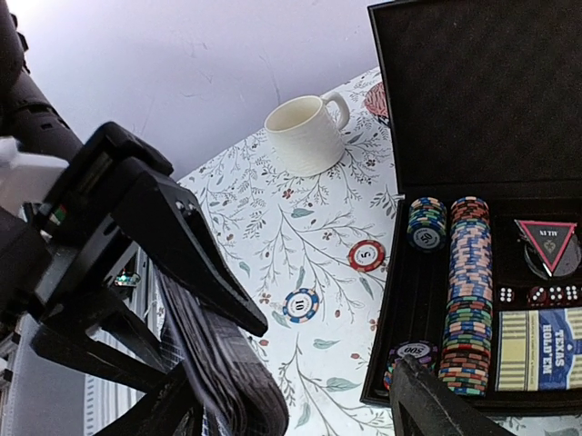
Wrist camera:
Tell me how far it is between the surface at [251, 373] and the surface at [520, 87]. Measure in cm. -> 32.7
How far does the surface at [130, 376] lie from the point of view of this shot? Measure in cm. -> 10.5
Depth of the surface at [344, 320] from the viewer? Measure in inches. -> 11.4
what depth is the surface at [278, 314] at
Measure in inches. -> 12.8
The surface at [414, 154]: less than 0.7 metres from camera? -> yes
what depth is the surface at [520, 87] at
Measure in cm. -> 22.9
